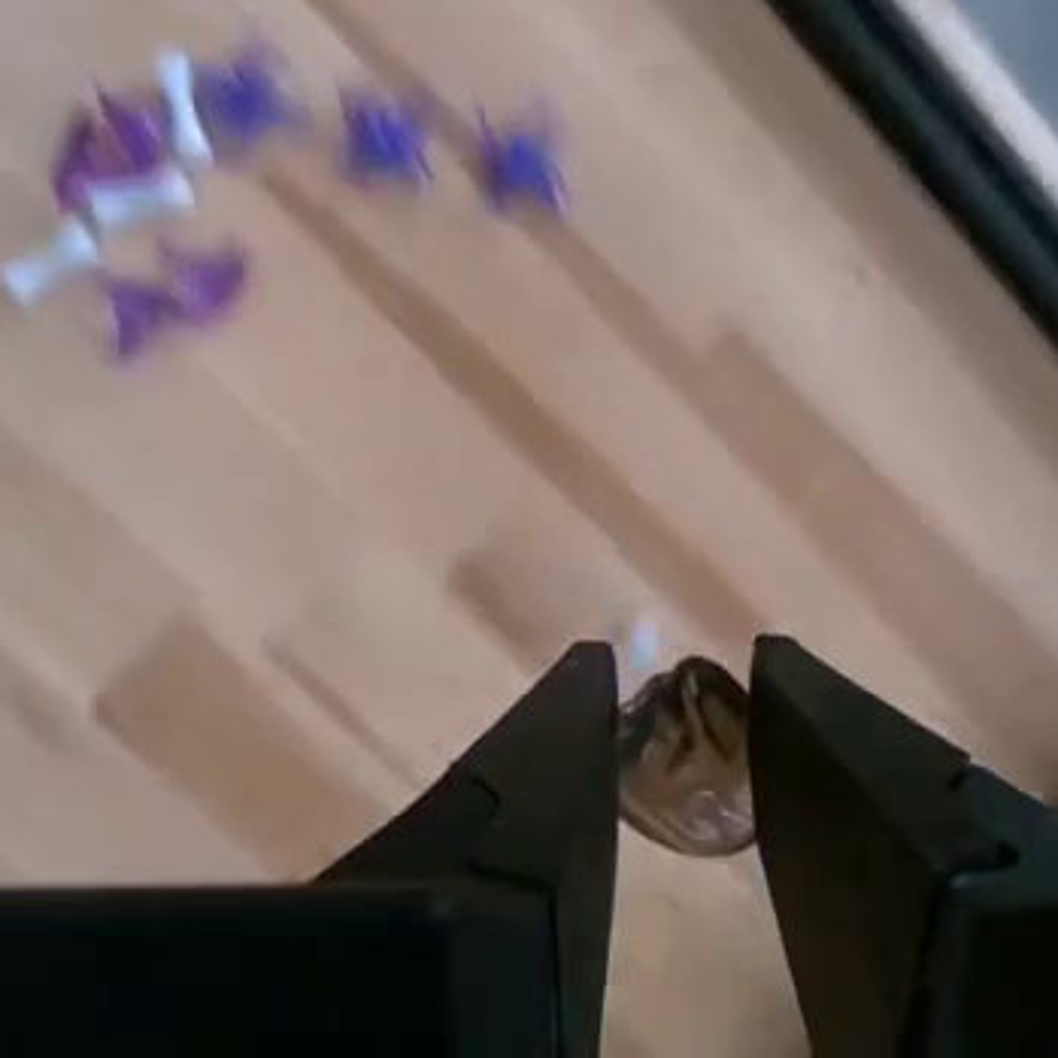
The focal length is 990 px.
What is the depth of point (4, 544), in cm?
25.8
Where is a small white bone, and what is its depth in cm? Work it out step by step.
Pixel: (53, 265)
Edges: (10, 290), (88, 237)
Span in the image = sqrt((88 - 10)**2 + (290 - 237)**2) = 94 px
True span ~ 2.4 cm
Distance = focal length * true span / span in the image = 990 * 2.4 / 94 = 25.3 cm
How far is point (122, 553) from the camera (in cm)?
26.4
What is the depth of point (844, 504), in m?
0.299
